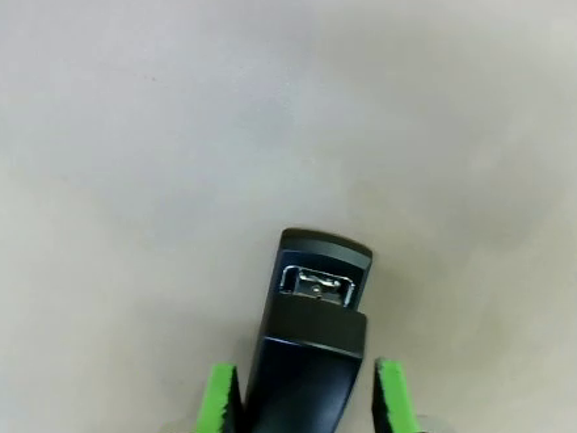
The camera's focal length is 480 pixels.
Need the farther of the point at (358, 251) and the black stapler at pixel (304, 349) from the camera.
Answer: The point at (358, 251).
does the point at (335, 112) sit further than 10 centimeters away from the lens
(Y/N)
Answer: Y.
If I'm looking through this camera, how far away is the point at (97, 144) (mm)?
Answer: Roughly 170 millimeters.
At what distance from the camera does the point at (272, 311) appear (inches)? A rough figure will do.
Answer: Roughly 5 inches.
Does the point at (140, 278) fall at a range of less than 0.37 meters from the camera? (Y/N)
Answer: Y.
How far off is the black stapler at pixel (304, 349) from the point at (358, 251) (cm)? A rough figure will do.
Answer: Roughly 5 centimeters.
